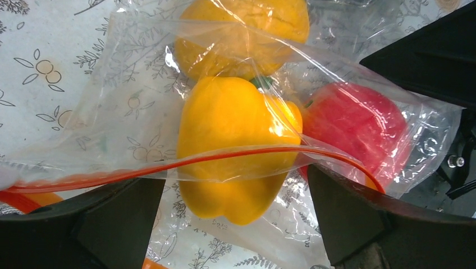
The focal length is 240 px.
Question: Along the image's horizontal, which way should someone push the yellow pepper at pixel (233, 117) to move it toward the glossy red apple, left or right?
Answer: right

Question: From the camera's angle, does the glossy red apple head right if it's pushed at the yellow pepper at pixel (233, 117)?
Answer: no

